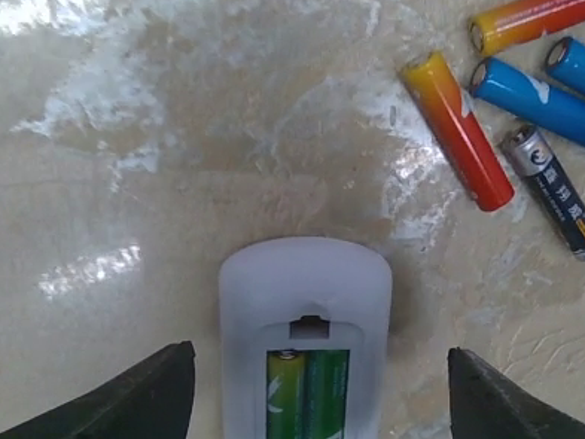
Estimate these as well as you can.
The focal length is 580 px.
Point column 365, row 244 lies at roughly 6.3 in from the camera.
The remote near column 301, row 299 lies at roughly 5.7 in from the camera.
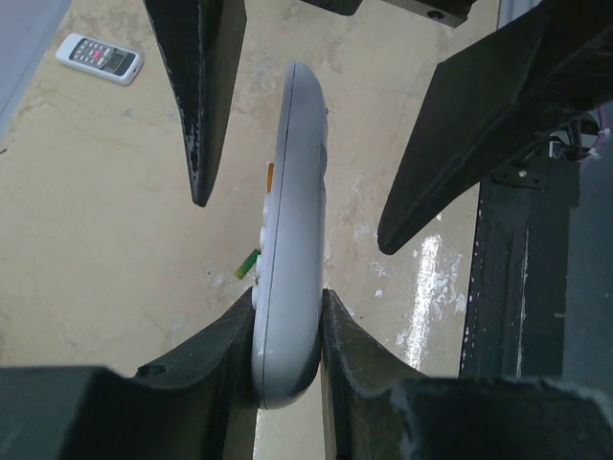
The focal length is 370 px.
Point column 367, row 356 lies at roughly 3.2 in from the camera.
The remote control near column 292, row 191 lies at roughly 5.0 in from the camera.
